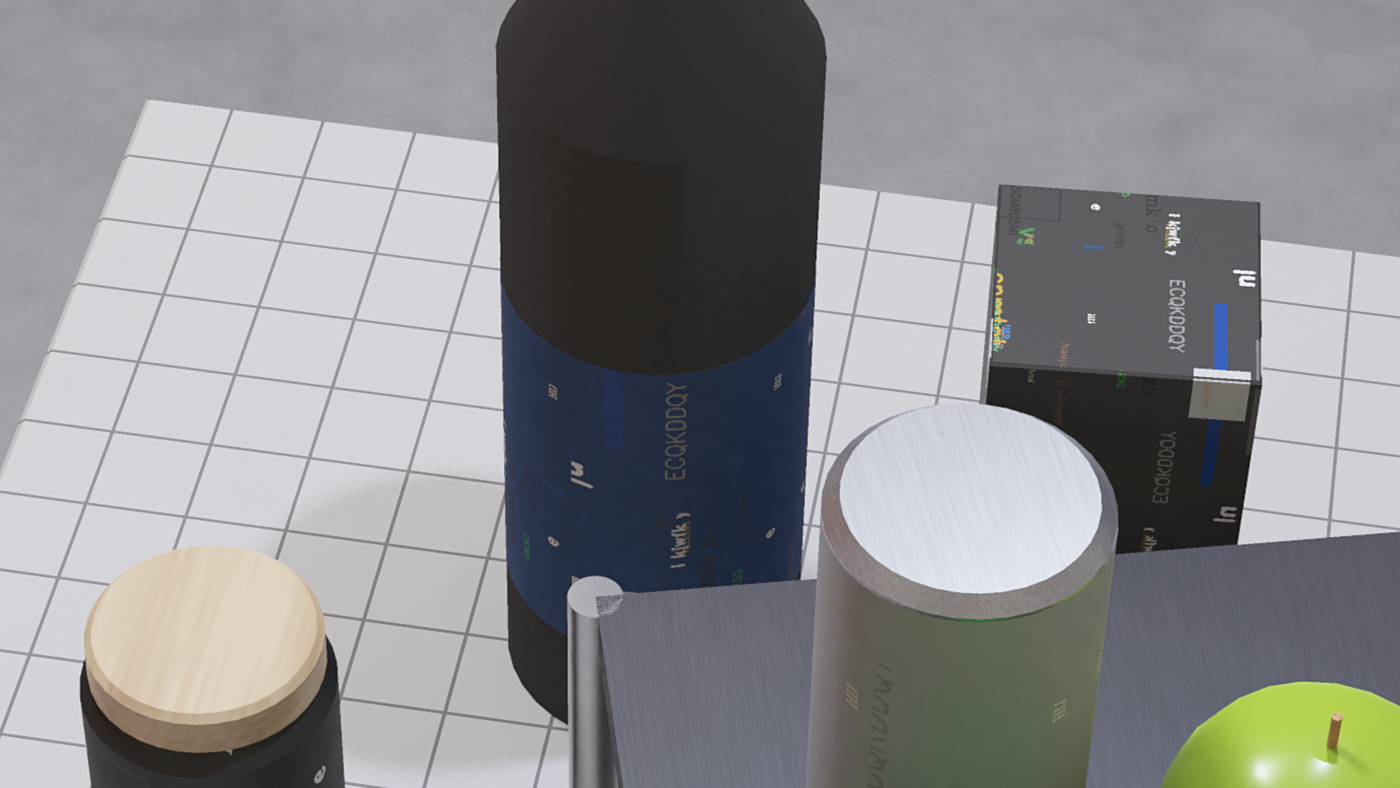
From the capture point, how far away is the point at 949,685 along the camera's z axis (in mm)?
955

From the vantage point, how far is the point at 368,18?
2531 millimetres

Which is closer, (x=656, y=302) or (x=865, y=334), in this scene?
(x=656, y=302)

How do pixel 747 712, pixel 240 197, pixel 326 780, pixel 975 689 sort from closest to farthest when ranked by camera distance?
pixel 975 689 → pixel 747 712 → pixel 326 780 → pixel 240 197

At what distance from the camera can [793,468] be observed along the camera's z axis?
48.68 inches

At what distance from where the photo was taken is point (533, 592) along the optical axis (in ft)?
4.142

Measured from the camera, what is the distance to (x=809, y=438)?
1377mm

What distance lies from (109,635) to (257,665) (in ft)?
0.132

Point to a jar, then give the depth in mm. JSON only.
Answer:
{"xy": [210, 677], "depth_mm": 1114}

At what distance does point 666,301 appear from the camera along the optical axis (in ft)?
3.793

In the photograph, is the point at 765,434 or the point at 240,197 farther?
the point at 240,197

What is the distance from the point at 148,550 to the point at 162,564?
198 millimetres

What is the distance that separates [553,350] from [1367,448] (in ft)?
1.049

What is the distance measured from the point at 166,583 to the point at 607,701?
0.129m

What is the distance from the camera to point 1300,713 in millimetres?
989

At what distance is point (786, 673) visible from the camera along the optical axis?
108.5 centimetres

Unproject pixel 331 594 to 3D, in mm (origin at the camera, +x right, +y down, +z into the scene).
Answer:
(-113, 61, 1326)

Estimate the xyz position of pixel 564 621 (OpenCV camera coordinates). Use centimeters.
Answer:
(-3.9, 6.6, 125.8)
